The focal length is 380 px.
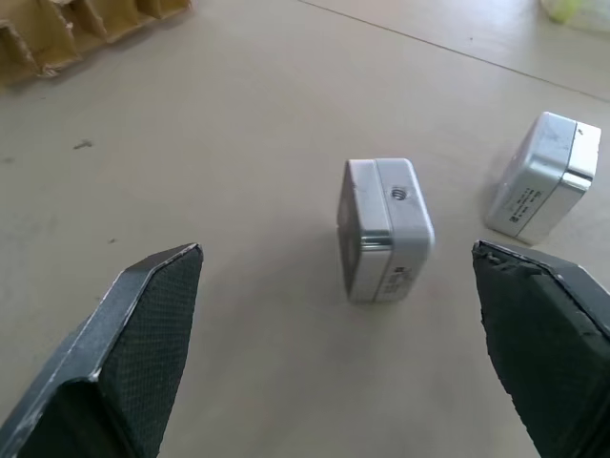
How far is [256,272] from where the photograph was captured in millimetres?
145

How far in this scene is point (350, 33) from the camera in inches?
11.04

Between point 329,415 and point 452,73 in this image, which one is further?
point 452,73

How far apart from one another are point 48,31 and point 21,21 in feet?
0.040

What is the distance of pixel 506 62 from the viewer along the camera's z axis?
0.864 ft

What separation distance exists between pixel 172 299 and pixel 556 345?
74mm

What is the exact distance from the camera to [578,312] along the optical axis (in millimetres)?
63

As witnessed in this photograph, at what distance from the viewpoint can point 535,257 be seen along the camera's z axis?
79 millimetres

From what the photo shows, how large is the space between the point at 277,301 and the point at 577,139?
0.131 m

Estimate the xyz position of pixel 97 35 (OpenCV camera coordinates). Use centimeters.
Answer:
(-12.2, -11.6, 22.5)

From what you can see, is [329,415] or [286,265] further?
[286,265]

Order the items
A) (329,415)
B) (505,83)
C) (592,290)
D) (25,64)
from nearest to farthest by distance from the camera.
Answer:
(592,290)
(329,415)
(25,64)
(505,83)

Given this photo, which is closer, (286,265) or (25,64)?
(286,265)

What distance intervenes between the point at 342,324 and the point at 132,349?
0.085 metres

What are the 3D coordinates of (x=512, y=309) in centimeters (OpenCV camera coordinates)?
(4.5, 1.7, 7.9)

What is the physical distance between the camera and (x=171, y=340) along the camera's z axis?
78 millimetres

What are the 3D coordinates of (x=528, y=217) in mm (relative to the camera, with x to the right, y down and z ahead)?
(93, -5, 152)

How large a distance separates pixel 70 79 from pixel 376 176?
0.203 meters

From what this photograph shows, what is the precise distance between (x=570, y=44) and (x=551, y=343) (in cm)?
30.5

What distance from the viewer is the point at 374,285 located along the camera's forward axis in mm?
132

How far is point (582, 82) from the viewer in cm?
24.8

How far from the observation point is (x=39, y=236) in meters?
0.155

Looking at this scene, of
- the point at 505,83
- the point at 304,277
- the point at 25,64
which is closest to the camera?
the point at 304,277
